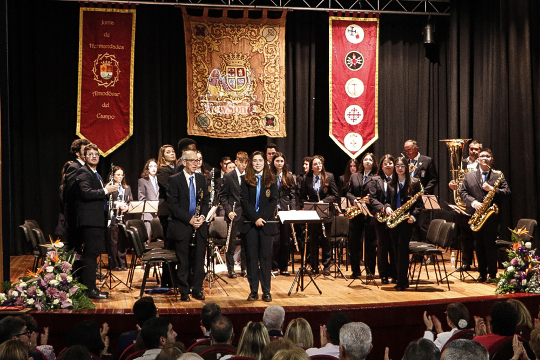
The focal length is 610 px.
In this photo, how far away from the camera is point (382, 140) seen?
1255 centimetres

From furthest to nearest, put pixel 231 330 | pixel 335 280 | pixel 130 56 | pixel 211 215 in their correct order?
pixel 130 56, pixel 335 280, pixel 211 215, pixel 231 330

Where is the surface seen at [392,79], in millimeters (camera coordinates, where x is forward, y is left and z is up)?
(12594, -2519, 2069)

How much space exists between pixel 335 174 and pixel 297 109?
1749mm

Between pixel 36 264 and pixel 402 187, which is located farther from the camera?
pixel 36 264

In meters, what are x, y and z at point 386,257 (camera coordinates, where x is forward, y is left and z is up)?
(7.92, -1.51, -1.01)

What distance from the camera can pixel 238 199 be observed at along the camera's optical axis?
26.1 ft

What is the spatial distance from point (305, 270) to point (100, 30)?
6539 millimetres

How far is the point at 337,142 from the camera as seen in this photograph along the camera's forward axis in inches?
476

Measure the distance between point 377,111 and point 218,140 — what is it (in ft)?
10.7

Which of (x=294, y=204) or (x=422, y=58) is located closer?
(x=294, y=204)

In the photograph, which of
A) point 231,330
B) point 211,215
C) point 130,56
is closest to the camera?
point 231,330

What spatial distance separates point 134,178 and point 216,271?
136 inches

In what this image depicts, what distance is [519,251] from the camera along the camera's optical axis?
6844 millimetres

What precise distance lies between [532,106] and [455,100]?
94.0 inches

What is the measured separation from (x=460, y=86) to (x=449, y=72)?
0.56 m

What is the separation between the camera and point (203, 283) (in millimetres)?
8188

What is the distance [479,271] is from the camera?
827 cm

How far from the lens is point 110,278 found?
7.82m

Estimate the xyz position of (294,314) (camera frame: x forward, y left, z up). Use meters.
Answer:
(5.36, -0.22, -1.18)

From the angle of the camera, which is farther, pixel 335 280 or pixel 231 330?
pixel 335 280

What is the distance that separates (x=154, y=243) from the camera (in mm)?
8227

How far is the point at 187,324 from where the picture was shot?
5.22 metres
